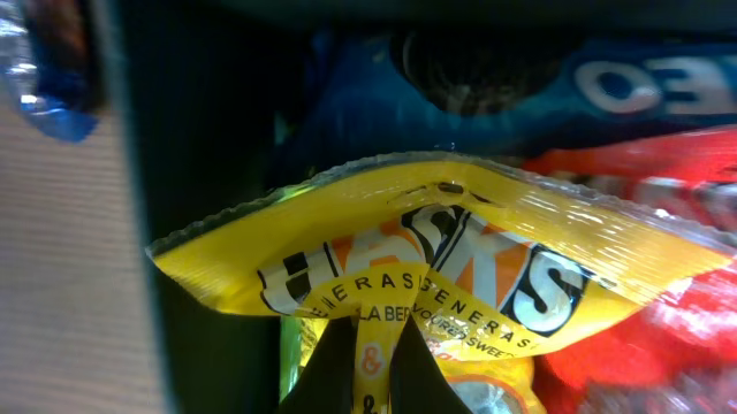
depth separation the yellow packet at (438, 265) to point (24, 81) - 25 millimetres
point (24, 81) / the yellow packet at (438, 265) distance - 132 millimetres
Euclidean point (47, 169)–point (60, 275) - 48 millimetres
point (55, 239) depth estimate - 156 millimetres
